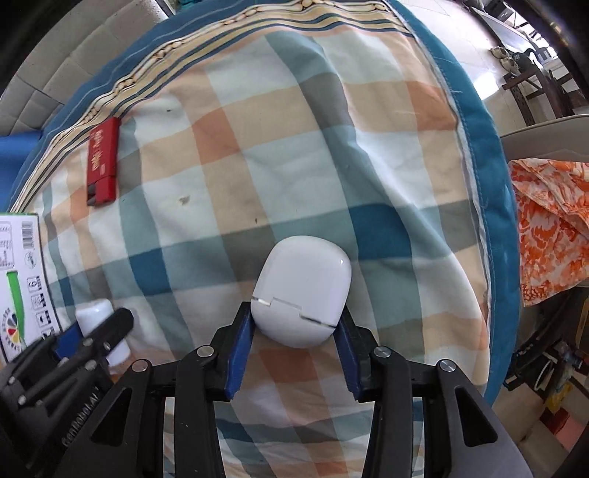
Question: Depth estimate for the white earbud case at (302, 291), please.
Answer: ~98 mm.

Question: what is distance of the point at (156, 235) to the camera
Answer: ~125 mm.

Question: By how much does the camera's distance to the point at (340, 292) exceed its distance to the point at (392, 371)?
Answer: ~37 mm.

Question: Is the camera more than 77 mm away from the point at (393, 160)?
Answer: Yes.

